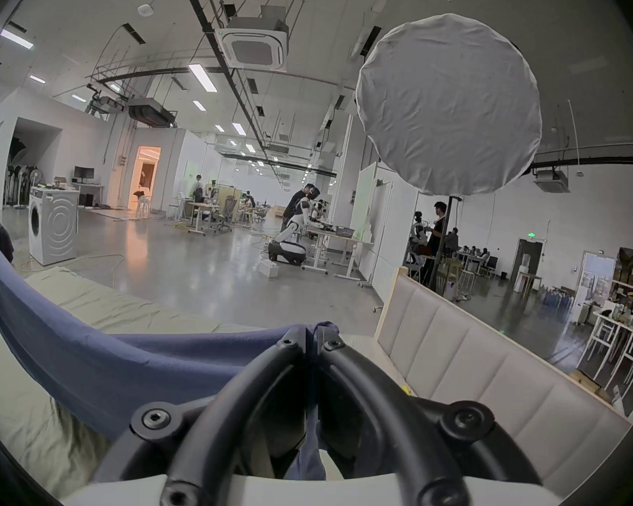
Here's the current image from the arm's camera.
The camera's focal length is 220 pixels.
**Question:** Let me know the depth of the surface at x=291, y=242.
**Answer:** 426.8 cm

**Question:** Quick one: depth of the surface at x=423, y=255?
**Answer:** 338.3 cm

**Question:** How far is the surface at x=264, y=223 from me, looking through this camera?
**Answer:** 672.4 cm

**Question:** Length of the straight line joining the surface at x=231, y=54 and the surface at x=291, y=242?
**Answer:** 355.3 cm

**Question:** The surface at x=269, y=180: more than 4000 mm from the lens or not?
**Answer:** Yes

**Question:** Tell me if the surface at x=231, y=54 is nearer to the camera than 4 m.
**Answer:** Yes

